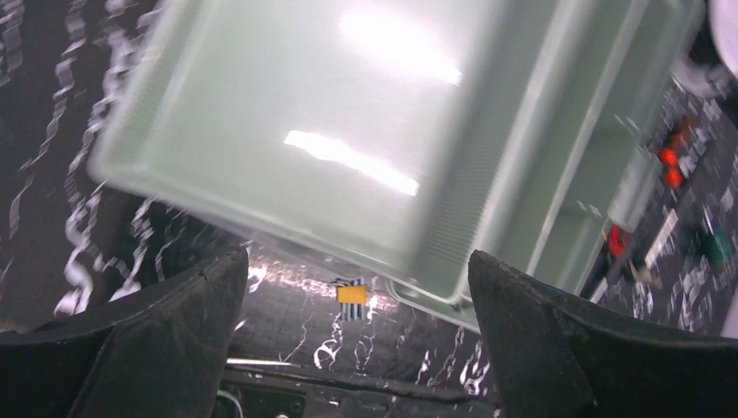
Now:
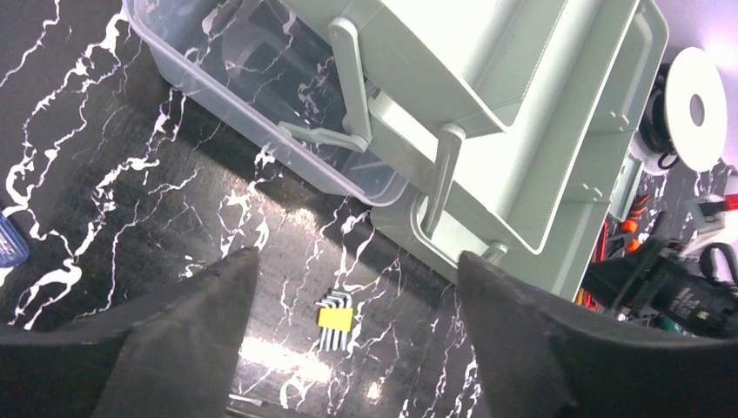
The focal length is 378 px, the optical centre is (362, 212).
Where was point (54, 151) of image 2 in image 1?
[95, 200]
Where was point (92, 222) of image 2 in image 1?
[137, 249]
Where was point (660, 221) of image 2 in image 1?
[709, 142]
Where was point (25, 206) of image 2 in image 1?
[86, 247]
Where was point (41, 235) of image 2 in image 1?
[103, 266]
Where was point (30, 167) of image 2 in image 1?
[81, 216]
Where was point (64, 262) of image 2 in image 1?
[125, 283]
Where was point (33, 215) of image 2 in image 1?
[93, 252]
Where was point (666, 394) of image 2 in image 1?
on the gripper
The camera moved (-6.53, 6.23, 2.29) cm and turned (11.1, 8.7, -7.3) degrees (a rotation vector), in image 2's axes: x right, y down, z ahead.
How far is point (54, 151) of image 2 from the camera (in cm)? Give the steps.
In image 1: (95, 200)
Lens distortion: small
With the camera's turn undone = (95, 200) rotated by (-11.1, -8.7, 7.3) degrees = (-4, 234)
Disparity in y = 234 - 151 = 83 px
Pixels from centre = 234 - 212 = 22 px
Depth = (focal length * move down - pixels from centre * move ahead) / disparity = (378 * 6.23 - 22 * 2.29) / 83 = (2354.94 - 50.38) / 83 = 2304.56 / 83 = 27.8 cm
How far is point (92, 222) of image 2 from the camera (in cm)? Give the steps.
In image 1: (137, 249)
Lens distortion: small
With the camera's turn undone = (137, 249) rotated by (-11.1, -8.7, 7.3) degrees = (33, 296)
Disparity in y = 296 - 222 = 74 px
Pixels from centre = 296 - 212 = 84 px
Depth = (focal length * move down - pixels from centre * move ahead) / disparity = (378 * 6.23 - 84 * 2.29) / 74 = (2354.94 - 192.36) / 74 = 2162.58 / 74 = 29.2 cm
